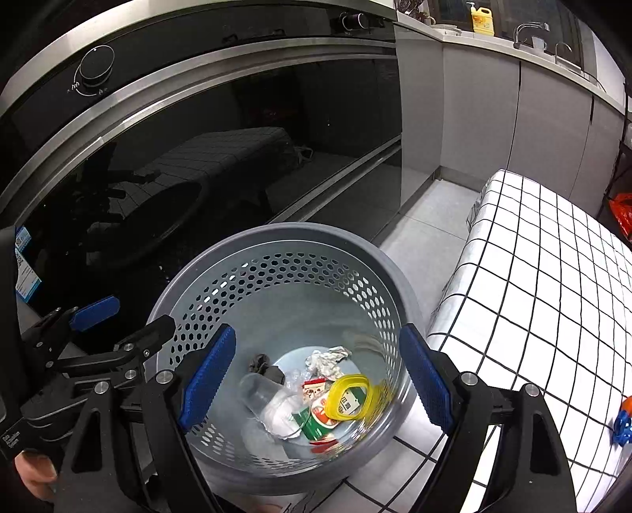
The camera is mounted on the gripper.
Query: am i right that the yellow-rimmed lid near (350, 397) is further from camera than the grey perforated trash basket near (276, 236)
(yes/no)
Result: Yes
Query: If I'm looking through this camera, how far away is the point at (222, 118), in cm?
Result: Approximately 26cm.
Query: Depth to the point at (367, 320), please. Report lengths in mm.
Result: It's roughly 284mm from the lens.
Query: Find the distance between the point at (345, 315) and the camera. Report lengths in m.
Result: Looks like 0.33m.
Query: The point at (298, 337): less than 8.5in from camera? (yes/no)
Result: No
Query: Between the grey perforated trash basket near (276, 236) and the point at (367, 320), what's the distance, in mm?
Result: roughly 147mm
